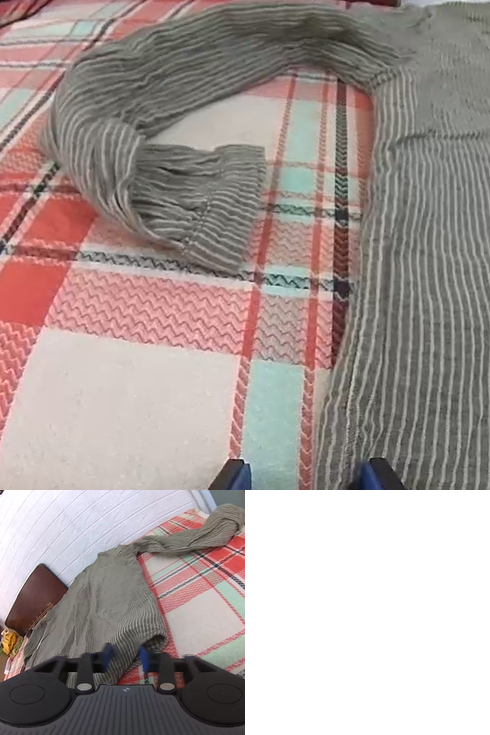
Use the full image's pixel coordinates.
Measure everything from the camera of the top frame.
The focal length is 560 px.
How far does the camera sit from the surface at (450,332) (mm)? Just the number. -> 202
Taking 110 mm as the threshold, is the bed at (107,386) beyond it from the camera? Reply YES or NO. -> YES
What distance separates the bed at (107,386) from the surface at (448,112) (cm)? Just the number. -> 26.9
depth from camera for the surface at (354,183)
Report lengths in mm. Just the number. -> 287
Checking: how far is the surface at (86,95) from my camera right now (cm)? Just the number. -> 28.6
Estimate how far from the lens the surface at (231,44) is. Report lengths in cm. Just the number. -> 35.8
